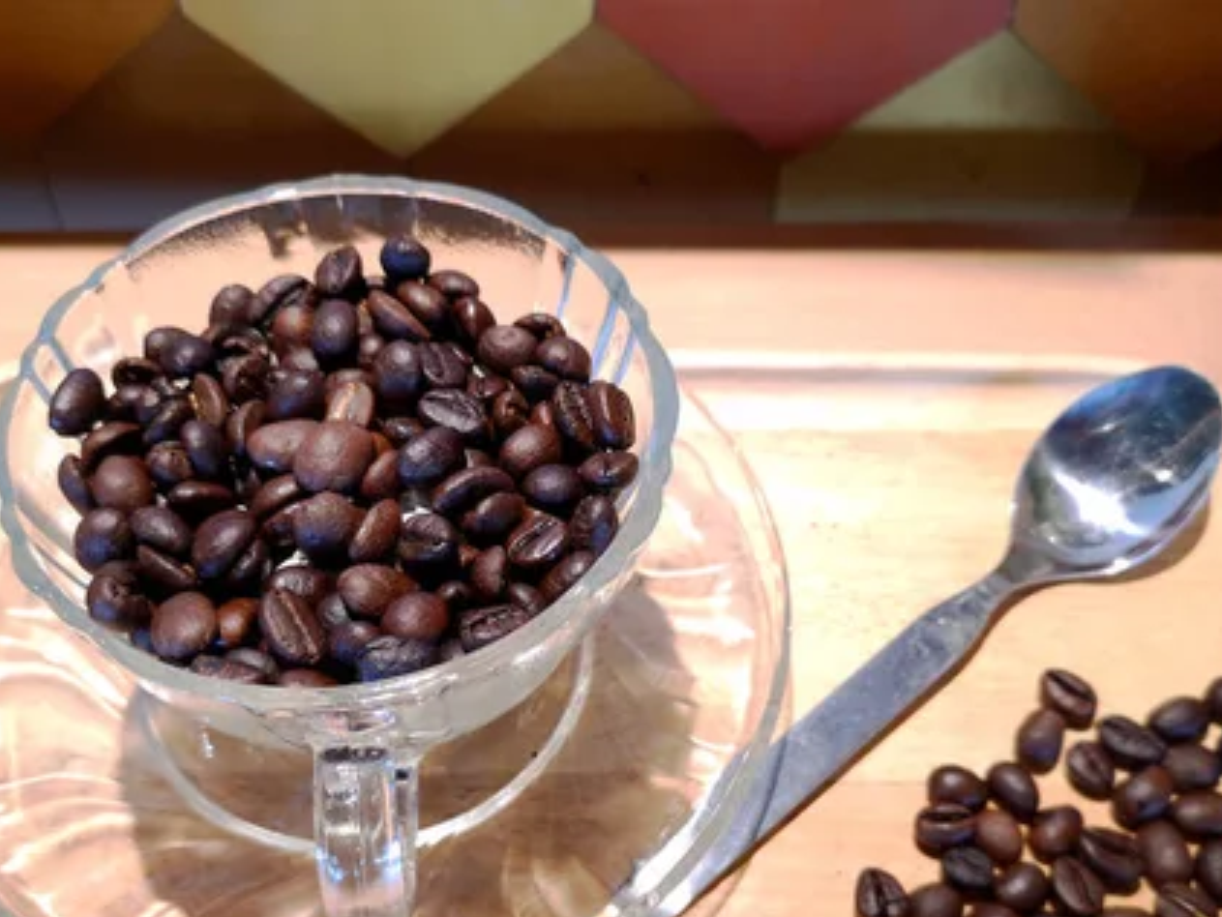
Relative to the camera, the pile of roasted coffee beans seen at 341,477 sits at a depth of 299 millimetres.
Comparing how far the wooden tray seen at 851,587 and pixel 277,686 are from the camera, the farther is the wooden tray seen at 851,587.
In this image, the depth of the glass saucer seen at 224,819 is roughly 324 millimetres.
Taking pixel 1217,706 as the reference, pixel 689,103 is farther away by 93 millimetres.
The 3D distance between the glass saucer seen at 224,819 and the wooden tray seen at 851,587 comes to 107 millimetres.
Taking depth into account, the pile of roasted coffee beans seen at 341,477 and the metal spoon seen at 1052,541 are 122 millimetres apart.
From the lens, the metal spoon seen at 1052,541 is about 354 millimetres away.
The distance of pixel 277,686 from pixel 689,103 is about 193 millimetres.
